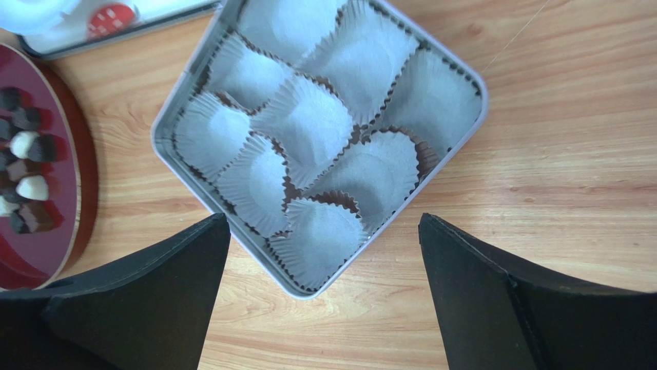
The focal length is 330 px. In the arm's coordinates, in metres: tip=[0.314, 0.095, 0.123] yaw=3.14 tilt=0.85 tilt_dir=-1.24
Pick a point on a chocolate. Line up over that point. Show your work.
Chocolate: at (42, 153)
Spot straight below the gripper: (369, 196)
Error right in the picture ≈ -0.385 m
Error up in the picture ≈ 0.034 m
Picture right, in the arm's axes = (cos(yaw), sin(yaw)) = (cos(3.14), sin(3.14)) = (-1.000, 0.002)
Picture up, in the arm's axes = (-sin(yaw), cos(yaw)) = (-0.002, -1.000)
Move = error right · picture right + error up · picture up = -0.385 · (-1.000, 0.002) + 0.034 · (-0.002, -1.000) = (0.385, -0.035) m
Goal = tip + move = (0.314, 0.095) + (0.385, -0.035) = (0.699, 0.060) m
Distance to move = √(0.385² + (-0.035)²) = 0.387 m
Lined up before the move (within 0.02 m)? 0.387 ≥ 0.02, so no
